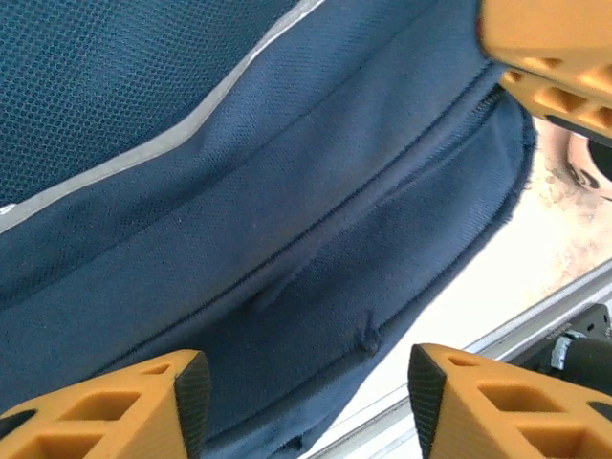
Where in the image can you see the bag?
(239, 191)

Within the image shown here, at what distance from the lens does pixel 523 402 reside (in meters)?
0.069

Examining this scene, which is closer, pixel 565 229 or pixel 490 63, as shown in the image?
pixel 490 63

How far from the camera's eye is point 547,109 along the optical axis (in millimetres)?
103

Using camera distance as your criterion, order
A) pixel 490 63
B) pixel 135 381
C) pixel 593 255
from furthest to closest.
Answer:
pixel 593 255 → pixel 490 63 → pixel 135 381

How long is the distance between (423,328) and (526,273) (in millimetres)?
153

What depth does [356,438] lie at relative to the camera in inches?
11.00

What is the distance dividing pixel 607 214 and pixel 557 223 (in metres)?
0.116

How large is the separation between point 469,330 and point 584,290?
0.206 m

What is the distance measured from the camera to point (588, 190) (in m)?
0.448

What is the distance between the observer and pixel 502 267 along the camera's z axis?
1.199ft

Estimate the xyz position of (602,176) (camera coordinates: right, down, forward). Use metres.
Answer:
(0.311, -0.052, 0.382)

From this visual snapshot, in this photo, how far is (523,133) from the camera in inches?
4.84

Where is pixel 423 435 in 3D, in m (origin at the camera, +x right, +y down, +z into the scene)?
(0.028, 0.048, 0.085)

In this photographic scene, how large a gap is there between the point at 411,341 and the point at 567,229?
0.261 meters

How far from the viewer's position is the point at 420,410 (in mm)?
86

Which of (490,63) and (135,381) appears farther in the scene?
(490,63)

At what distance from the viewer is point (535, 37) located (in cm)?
7.9
